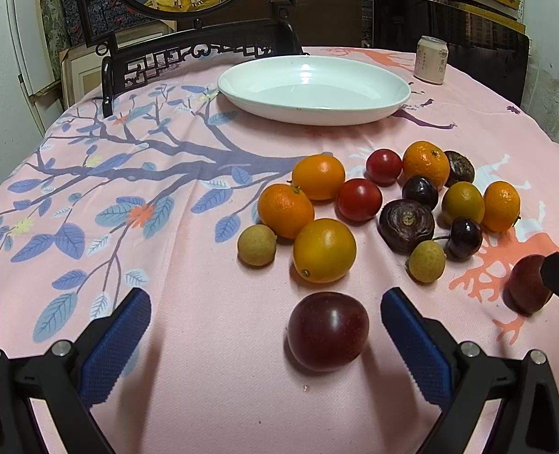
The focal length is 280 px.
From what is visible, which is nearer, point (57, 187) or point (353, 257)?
point (353, 257)

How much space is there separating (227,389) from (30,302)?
16.2 cm

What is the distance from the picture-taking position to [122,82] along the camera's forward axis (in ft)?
1.327

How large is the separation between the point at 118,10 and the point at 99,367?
5.118 ft

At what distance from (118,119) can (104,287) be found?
0.986 ft

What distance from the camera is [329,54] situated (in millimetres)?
545

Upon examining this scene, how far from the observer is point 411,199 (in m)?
0.194

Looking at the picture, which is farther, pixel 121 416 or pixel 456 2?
pixel 456 2

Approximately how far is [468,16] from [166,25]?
2.030m

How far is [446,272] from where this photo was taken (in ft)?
0.550

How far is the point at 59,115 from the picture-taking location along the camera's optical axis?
1.075 m

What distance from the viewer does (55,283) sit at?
6.22 inches

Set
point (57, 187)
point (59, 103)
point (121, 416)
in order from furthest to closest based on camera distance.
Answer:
1. point (59, 103)
2. point (57, 187)
3. point (121, 416)

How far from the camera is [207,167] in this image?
24.6 centimetres

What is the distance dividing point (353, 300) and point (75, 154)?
0.364 m

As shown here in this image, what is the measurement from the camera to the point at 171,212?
206 millimetres

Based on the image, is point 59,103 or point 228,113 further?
point 59,103

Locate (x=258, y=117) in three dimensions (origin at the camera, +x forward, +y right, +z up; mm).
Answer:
(312, -23, 128)

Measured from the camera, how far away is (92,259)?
0.575 ft

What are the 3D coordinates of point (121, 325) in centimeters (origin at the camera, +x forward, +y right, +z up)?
(8.4, -5.5, -3.6)

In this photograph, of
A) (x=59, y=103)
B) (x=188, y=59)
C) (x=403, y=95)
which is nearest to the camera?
(x=403, y=95)

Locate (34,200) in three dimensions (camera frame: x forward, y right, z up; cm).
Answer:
(22.6, -27.3, 2.4)

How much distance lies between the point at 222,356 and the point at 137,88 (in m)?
0.488
